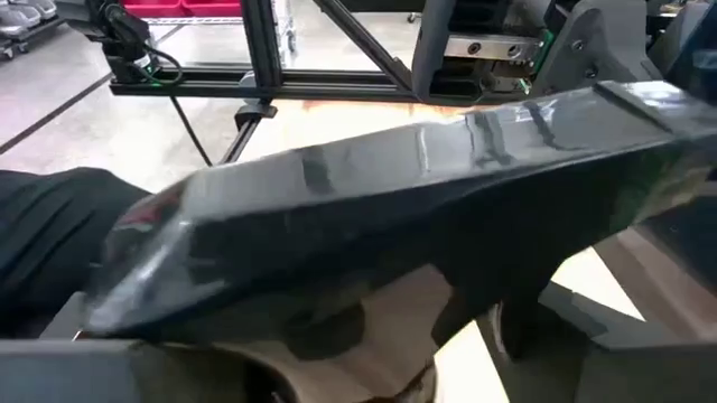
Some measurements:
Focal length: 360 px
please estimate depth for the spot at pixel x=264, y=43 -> 53.2 centimeters
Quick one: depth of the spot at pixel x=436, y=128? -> 6.2 centimeters
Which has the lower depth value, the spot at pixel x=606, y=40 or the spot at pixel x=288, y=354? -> the spot at pixel x=288, y=354
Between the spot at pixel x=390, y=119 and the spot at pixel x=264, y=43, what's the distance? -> 21.6 centimeters
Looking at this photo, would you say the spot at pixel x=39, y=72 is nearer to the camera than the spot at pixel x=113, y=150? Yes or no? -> no
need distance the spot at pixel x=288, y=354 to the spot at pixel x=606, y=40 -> 17.4 centimeters
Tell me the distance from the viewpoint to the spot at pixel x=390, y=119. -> 53.6 centimeters
